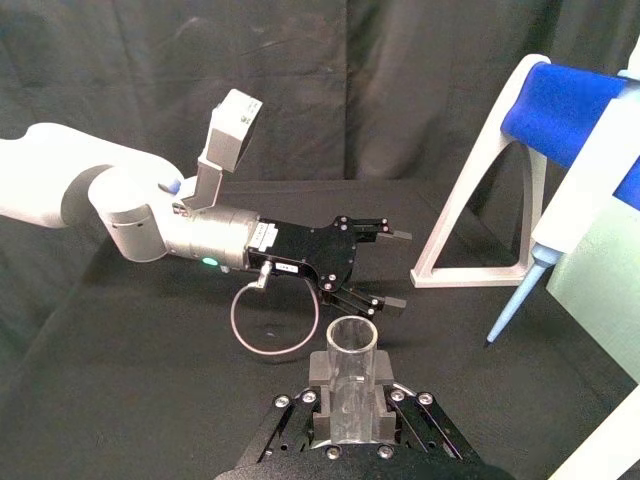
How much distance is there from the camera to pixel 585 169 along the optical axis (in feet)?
0.84

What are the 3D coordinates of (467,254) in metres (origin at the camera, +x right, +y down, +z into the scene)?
(0.218, 0.020, 0.579)

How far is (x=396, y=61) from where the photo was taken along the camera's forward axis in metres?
0.69

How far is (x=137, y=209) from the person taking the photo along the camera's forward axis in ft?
1.14

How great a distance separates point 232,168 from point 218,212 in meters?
0.09

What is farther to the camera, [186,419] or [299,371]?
[299,371]

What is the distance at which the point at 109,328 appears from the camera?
0.43 m

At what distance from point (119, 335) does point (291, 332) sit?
0.603 feet

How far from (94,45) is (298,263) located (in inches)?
23.06

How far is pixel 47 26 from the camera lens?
64.3 cm

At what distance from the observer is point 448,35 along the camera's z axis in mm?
668

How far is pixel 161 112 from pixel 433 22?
502 millimetres

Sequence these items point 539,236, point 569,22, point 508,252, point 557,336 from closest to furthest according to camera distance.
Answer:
point 539,236 → point 557,336 → point 508,252 → point 569,22

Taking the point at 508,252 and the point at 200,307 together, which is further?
the point at 508,252

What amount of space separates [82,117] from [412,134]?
616 millimetres

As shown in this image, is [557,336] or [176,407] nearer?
[176,407]

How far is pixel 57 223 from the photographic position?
0.38 m

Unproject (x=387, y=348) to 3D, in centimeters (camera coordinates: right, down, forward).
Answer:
(7.4, 11.6, 42.5)

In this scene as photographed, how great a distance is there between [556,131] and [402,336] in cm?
25.2

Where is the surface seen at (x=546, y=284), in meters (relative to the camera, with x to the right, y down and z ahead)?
(0.574, 0.110, 0.988)

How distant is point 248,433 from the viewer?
0.33 meters

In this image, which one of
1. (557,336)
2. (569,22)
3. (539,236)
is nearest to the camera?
(539,236)

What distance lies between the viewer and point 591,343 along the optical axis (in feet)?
1.41
